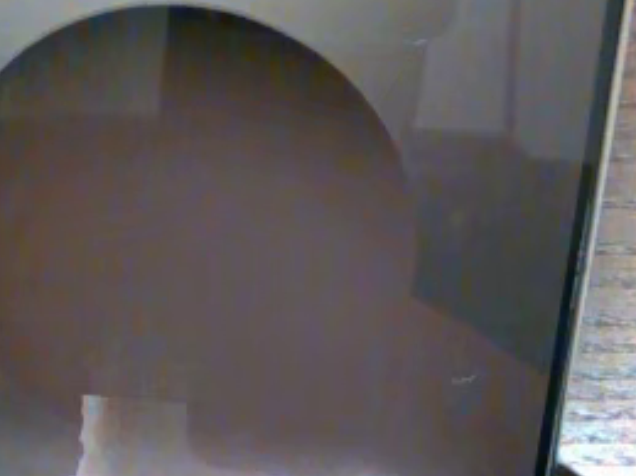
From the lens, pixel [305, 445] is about 8.5 cm away.
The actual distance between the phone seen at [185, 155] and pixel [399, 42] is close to 2.2 cm.
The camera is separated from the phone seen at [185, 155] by 7.3 cm.
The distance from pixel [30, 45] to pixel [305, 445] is 4.9 cm.
